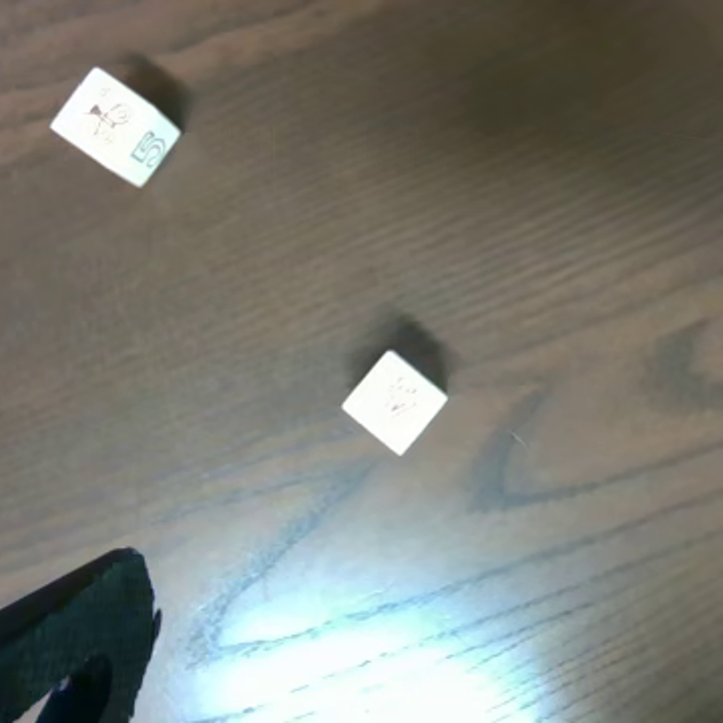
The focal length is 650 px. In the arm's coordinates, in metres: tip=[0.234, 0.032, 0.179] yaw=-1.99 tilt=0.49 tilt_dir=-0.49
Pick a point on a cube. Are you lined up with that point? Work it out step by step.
Cube: at (111, 123)
Going straight down, the gripper lands at: (446, 463)
Offset right in the image ≈ -0.132 m
Offset up in the image ≈ 0.136 m
Image right, in the arm's axes = (cos(yaw), sin(yaw)) = (cos(-1.99), sin(-1.99)) = (-0.407, -0.913)
Image up, in the arm's axes = (-sin(yaw), cos(yaw)) = (0.913, -0.407)
Move = offset right × image right + offset up × image up = -0.132 × (-0.407, -0.913) + 0.136 × (0.913, -0.407) = (0.178, 0.065) m
New position = tip + move = (0.234, 0.032) + (0.178, 0.065) = (0.412, 0.097) m
Distance to move = √(0.178² + 0.065²) = 0.189 m
Lined up (within 0.02 m)? 0.189 ≥ 0.02, so no
